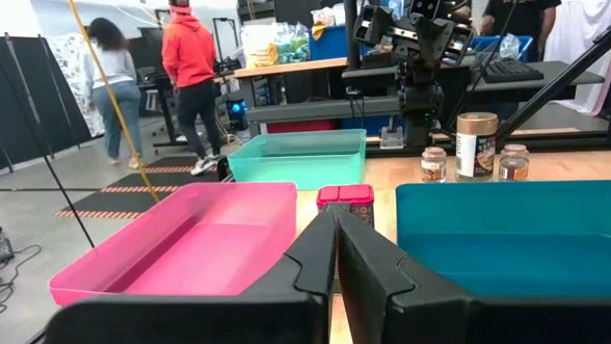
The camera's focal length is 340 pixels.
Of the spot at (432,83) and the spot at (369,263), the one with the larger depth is the spot at (432,83).
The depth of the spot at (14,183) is 4.029 meters.
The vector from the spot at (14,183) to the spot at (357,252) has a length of 5.326 meters.
